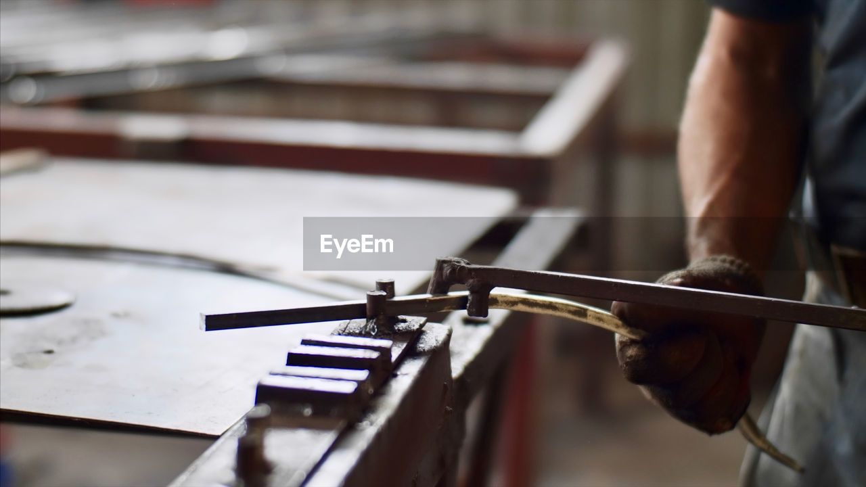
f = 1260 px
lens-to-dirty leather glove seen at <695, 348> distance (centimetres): 95.9
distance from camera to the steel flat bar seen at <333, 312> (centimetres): 89.5
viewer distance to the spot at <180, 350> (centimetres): 98.7
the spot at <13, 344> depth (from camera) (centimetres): 98.3
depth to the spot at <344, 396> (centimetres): 79.9
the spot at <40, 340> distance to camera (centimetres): 99.2
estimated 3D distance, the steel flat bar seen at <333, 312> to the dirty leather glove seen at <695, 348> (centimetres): 27.9
